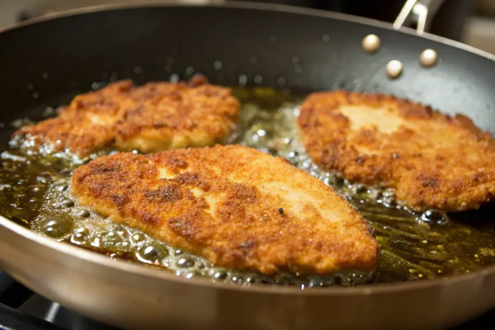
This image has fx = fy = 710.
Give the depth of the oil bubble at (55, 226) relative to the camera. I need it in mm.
The oil bubble at (55, 226) sits about 346 mm away.

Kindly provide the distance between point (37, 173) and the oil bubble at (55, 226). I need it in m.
Just about 0.056 m.

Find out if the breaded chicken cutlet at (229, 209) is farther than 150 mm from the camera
Yes

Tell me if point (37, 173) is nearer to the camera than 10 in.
No

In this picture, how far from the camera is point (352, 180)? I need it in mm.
It's roughly 406 mm from the lens.

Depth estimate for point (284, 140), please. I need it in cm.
About 44.5 cm from the camera.

